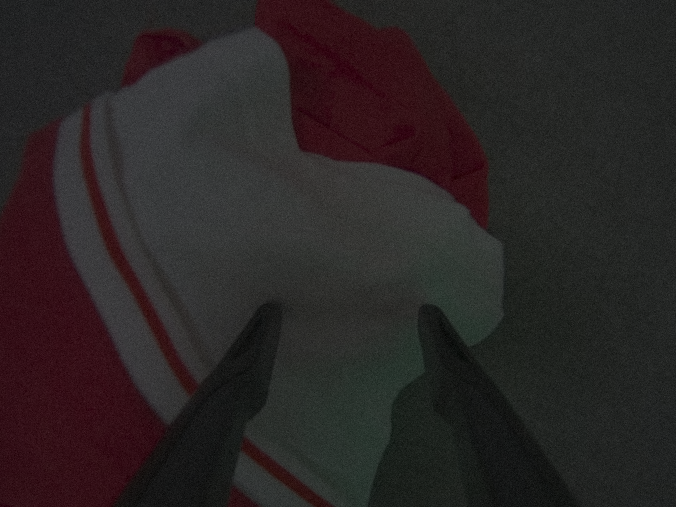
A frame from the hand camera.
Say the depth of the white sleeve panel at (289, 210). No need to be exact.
~10 centimeters
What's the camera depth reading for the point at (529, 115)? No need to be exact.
~15 centimeters
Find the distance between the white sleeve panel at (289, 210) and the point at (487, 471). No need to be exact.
~8 centimeters
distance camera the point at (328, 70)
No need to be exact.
~12 centimeters
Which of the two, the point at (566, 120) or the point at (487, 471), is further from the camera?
The point at (566, 120)
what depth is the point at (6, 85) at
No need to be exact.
~14 centimeters
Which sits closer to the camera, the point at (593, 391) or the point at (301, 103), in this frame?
The point at (301, 103)
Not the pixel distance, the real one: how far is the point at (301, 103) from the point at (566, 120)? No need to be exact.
~12 centimeters
